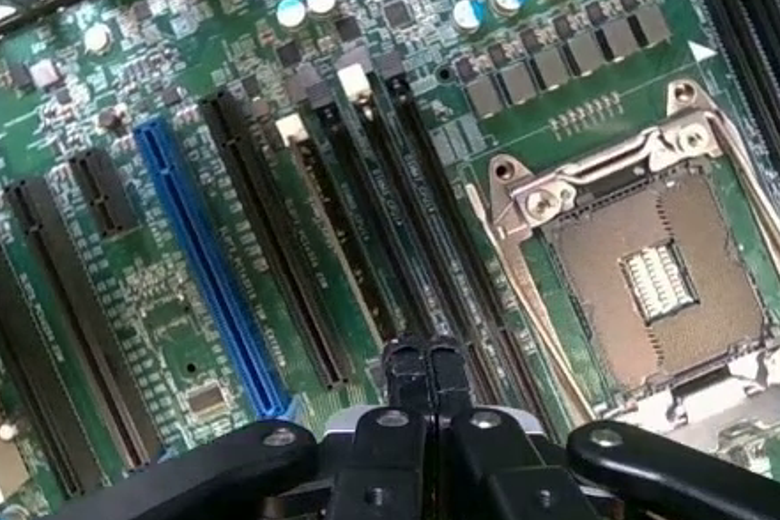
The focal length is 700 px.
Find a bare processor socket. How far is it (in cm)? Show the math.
Pixel: (651, 267)
Opposite edges: (621, 193), (698, 375)
Size in pixels = sqrt((698 - 621)^2 + (375 - 193)^2) = 198 px
Actual size: about 5.7 cm
Depth = focal length * actual size / size in pixels = 700 * 5.7 / 198 = 20.2 cm
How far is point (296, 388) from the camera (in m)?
0.20
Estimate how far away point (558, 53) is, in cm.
19.3
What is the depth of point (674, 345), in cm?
19.8
